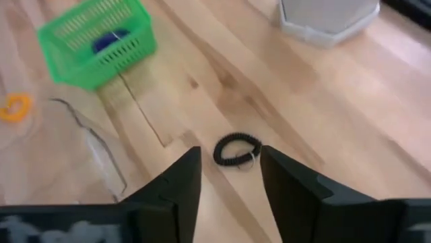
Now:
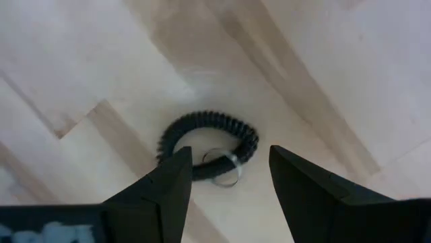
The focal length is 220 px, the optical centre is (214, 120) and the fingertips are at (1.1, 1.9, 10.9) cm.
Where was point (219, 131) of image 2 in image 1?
[242, 142]
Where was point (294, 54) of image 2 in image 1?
[276, 111]
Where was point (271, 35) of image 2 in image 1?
[266, 104]
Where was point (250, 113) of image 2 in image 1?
[256, 133]
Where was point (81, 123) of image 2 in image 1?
[176, 140]
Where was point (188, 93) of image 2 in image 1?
[229, 126]
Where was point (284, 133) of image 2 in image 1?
[272, 142]
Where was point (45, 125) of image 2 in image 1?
[159, 141]
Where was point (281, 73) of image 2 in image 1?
[271, 118]
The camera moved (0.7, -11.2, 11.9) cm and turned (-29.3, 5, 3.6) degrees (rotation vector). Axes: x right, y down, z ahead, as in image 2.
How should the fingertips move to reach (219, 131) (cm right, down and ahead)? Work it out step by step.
In image 1: (242, 142)
Lens distortion: small
With the camera's turn undone = (242, 142) rotated by (29.3, -5, -3.6) degrees = (221, 23)
Shift in y = 23 - 131 = -108 px
Pixels from centre = 23 - 120 = -97 px
Depth = (focal length · move down - pixels from centre · move ahead) / shift = (220 · (-11.2) - (-97) · 11.9) / (-108) = (-2464 - (-1154.3)) / (-108) = -1309.7 / (-108) = 12.1 cm
Right of the camera = (x - centre x) · depth / focal length = (219 - 214) · 12.1 / 220 = 0.3 cm
Down from the camera = (y - centre y) · depth / focal length = (131 - 120) · 12.1 / 220 = 0.6 cm
From the fingertips = (right, down, depth) - fingertips = (0.3, 0.6, 12.1) - (1.1, 1.9, 10.9) = (-0.8, -1.3, 1.2) cm
Between the fingers? no
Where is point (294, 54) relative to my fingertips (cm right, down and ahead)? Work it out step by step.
In image 1: (276, 111)
Lens distortion: small
With the camera's turn undone = (276, 111) rotated by (29.3, -5, -3.6) degrees = (260, -18)
Shift in y = -18 - 54 = -72 px
Pixels from centre = -18 - 120 = -138 px
Depth = (focal length · move down - pixels from centre · move ahead) / shift = (220 · (-11.2) - (-138) · 11.9) / (-72) = (-2464 - (-1642.2)) / (-72) = -821.8 / (-72) = 11.4 cm
Right of the camera = (x - centre x) · depth / focal length = (294 - 214) · 11.4 / 220 = 4.1 cm
Down from the camera = (y - centre y) · depth / focal length = (54 - 120) · 11.4 / 220 = -3.4 cm
From the fingertips = (right, down, depth) - fingertips = (4.1, -3.4, 11.4) - (1.1, 1.9, 10.9) = (3.0, -5.3, 0.5) cm
Between the fingers? no
